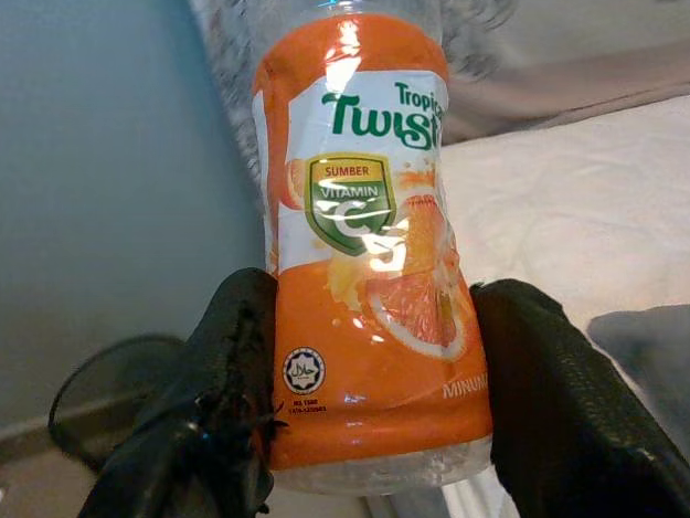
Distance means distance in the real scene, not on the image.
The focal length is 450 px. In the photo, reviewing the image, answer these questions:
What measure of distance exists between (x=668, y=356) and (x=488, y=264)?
8.29 inches

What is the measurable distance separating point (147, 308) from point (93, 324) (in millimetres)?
99

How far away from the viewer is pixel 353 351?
0.075 metres

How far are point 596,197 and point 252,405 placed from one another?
1.654 ft

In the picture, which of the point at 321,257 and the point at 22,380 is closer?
the point at 321,257

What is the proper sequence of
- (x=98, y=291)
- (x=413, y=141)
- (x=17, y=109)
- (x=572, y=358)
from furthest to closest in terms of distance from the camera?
(x=98, y=291) → (x=17, y=109) → (x=413, y=141) → (x=572, y=358)

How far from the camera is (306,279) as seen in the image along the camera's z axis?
0.274ft

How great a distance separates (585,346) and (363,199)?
4.5cm

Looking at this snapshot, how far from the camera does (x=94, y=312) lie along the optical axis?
2.690 feet

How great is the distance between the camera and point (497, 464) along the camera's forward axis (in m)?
0.079

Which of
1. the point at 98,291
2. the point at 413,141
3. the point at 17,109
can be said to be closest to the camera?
the point at 413,141

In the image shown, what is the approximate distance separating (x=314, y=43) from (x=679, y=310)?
236 millimetres

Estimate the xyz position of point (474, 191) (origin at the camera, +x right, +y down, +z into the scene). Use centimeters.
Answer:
(14.7, -7.6, 50.8)

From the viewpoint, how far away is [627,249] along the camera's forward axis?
0.410 m

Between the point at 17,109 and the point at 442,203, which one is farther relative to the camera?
the point at 17,109

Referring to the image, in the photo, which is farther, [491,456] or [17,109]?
[17,109]

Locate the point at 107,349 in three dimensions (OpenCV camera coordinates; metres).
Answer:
(-0.456, 0.174, 0.862)

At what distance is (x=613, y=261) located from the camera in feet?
1.316

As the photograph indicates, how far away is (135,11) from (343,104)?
64.0 centimetres

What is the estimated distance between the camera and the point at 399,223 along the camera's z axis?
8.6cm

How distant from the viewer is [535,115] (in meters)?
0.614

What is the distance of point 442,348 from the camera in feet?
0.253

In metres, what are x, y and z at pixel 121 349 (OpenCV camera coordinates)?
(-0.432, 0.176, 0.868)
